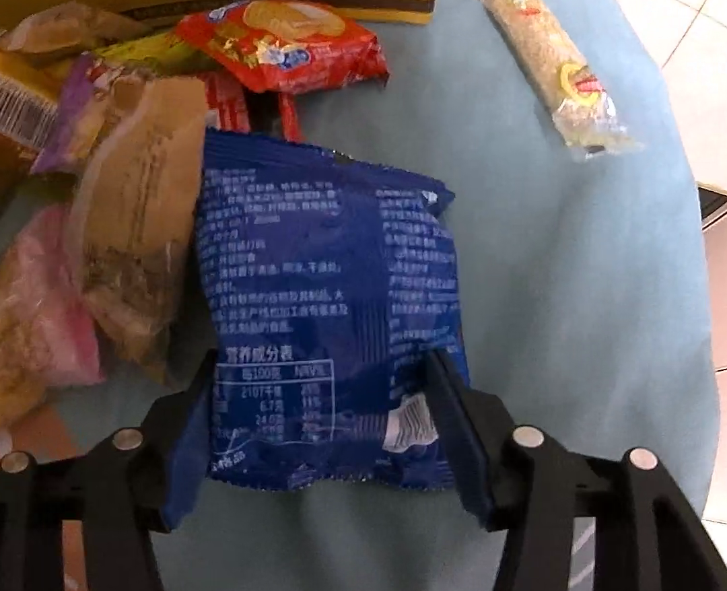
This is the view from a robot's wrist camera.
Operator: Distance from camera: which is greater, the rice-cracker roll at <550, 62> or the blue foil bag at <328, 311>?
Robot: the rice-cracker roll
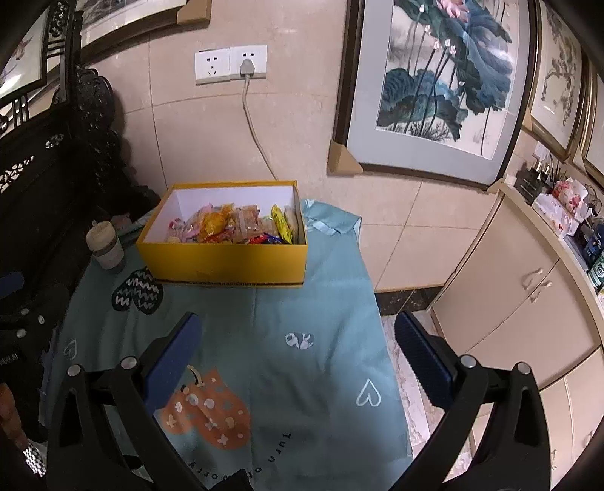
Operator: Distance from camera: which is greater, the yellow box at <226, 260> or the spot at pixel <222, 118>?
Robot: the spot at pixel <222, 118>
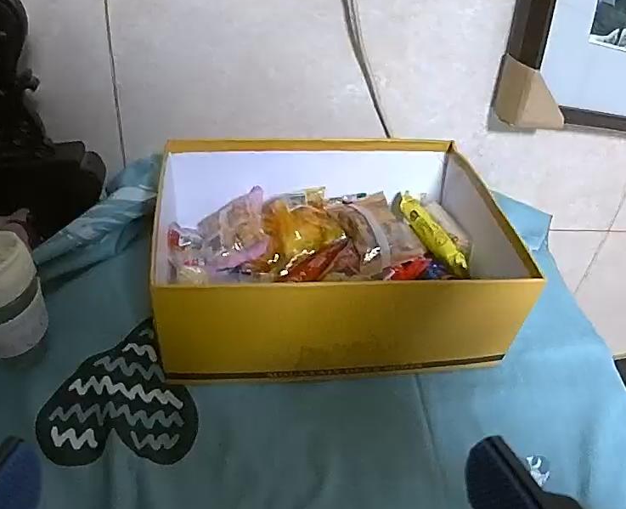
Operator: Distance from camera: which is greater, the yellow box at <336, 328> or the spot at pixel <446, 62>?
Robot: the spot at pixel <446, 62>
